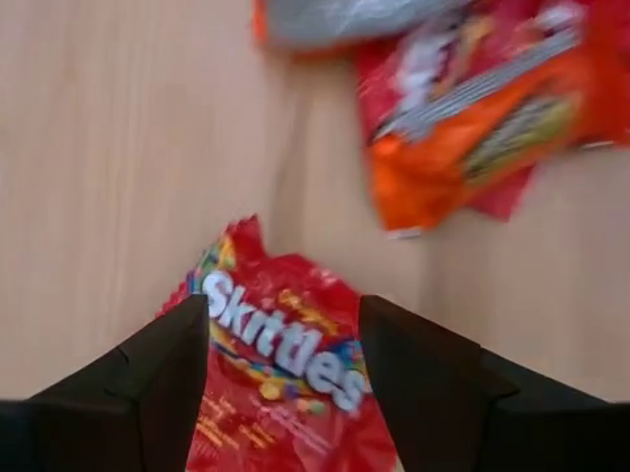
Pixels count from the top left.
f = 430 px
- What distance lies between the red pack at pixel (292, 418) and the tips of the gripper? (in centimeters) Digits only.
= 3.4
